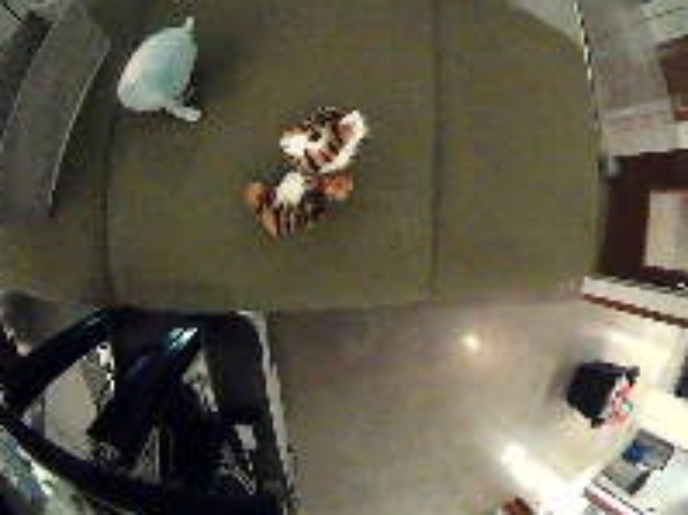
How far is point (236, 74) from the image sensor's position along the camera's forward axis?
340mm

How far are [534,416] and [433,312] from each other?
3.792 feet

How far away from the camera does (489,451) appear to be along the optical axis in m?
1.19

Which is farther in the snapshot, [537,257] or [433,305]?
[433,305]

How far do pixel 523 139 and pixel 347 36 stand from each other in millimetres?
411

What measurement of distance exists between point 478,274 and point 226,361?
0.54m

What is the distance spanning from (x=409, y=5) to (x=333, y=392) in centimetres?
116.8

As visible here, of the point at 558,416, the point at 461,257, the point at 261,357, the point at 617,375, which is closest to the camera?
the point at 461,257

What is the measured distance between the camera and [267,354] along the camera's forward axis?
1.923ft

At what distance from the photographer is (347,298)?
428 mm

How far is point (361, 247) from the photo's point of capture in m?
0.41

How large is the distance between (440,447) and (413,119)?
1448 mm

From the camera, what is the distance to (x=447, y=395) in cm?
104.7

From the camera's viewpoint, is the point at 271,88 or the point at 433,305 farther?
the point at 433,305

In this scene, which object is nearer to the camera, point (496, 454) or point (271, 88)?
point (271, 88)

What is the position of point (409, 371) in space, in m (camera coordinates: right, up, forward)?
(0.250, -0.465, 0.989)

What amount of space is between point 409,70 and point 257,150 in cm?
29.1

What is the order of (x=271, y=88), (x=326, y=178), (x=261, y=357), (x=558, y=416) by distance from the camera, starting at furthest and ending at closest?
(x=558, y=416) → (x=261, y=357) → (x=271, y=88) → (x=326, y=178)

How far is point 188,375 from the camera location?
1.550 ft

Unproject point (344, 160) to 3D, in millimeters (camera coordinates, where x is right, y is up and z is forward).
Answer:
(-2, 111, 290)

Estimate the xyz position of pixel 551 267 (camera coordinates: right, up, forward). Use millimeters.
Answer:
(488, -32, 500)

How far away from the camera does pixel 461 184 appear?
42.6cm

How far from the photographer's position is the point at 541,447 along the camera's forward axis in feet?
4.28
